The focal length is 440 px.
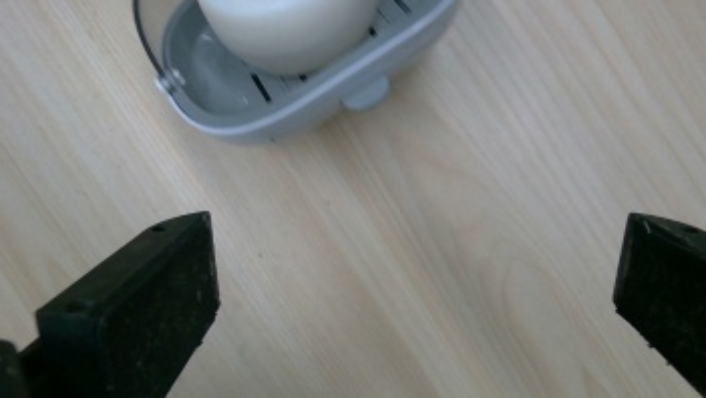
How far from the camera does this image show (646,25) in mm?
215

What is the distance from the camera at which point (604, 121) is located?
0.216 m

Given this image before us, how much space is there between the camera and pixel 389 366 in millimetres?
222

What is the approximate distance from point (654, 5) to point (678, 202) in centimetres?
10.3

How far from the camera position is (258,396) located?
22.3cm

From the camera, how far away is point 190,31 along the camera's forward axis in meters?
0.186

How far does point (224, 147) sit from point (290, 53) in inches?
3.17

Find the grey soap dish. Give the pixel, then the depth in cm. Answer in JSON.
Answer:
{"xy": [375, 55], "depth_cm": 15.9}

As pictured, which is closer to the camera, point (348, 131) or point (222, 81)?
point (222, 81)

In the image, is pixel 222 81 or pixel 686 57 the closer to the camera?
pixel 222 81

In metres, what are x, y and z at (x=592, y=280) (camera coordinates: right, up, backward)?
(0.124, -0.042, -0.219)

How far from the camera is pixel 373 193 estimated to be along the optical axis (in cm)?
21.9

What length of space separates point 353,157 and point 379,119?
0.023m

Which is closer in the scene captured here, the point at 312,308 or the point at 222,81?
the point at 222,81

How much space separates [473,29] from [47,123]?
8.50 inches

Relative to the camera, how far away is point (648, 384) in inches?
8.67

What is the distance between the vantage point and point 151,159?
8.69 inches

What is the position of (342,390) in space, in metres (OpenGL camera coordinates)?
(-0.005, -0.098, -0.223)
